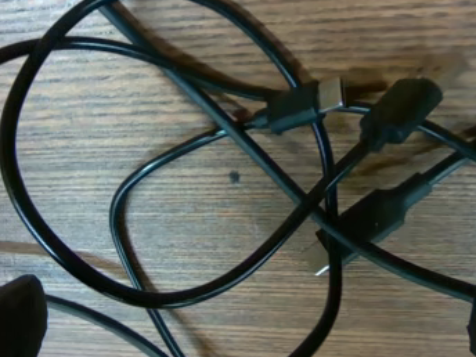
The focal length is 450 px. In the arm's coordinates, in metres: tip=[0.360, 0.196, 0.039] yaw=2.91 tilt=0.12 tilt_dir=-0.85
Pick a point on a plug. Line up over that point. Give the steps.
Plug: pixel (374, 217)
Where the gripper would land: (282, 197)
Offset right in the picture ≈ 0.027 m
Offset up in the picture ≈ -0.001 m
Picture right, in the arm's axes = (cos(yaw), sin(yaw)) = (cos(2.91), sin(2.91)) = (-0.973, 0.230)
Picture up, in the arm's axes = (-sin(yaw), cos(yaw)) = (-0.230, -0.973)
Move = offset right * picture right + offset up * picture up = 0.027 * (-0.973, 0.230) + (-0.001) * (-0.230, -0.973) = (-0.026, 0.007) m
Target = tip + move = (0.360, 0.196) + (-0.026, 0.007) = (0.334, 0.203) m
Length of the move = sqrt((-0.026)^2 + 0.007^2) = 0.027 m
Lined up already (within 0.02 m)? 0.027 >= 0.02, so no
